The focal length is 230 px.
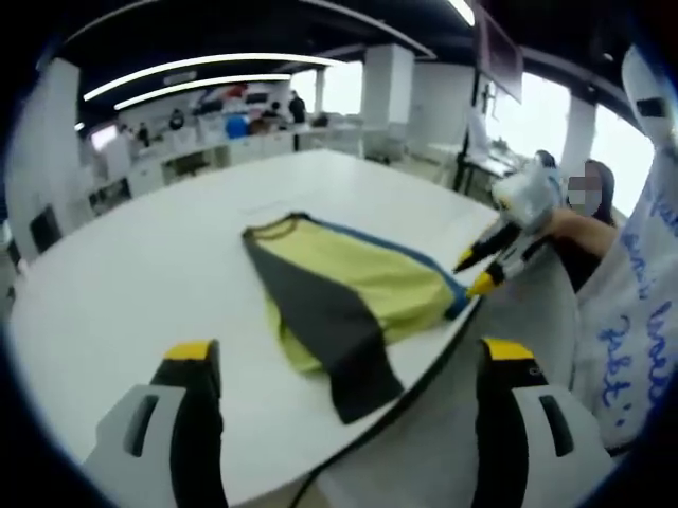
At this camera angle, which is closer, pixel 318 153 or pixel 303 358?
pixel 303 358

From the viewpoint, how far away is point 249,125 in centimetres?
210.4

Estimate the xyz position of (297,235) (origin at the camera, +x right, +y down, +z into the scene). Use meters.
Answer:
(-0.112, -0.030, 0.502)

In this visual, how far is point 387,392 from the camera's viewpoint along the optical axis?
0.756 ft

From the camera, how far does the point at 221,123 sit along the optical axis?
6.229ft

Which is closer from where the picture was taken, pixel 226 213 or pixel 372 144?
pixel 226 213

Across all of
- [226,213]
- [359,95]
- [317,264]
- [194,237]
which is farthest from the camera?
[359,95]

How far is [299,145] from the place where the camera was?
3.572 m

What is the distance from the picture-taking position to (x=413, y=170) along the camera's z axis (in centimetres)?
375.2

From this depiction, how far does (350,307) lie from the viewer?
0.309m

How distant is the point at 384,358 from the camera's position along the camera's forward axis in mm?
267

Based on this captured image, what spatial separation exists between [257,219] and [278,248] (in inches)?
6.35

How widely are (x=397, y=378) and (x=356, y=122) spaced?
2951 mm

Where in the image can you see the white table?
[137, 265]

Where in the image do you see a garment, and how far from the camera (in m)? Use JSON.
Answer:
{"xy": [349, 286], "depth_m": 0.365}

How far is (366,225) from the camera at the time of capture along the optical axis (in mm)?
562

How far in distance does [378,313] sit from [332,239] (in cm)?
20.8

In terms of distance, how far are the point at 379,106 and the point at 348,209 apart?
4.312 meters

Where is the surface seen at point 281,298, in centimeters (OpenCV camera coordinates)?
(-9.8, 7.5, 32.1)
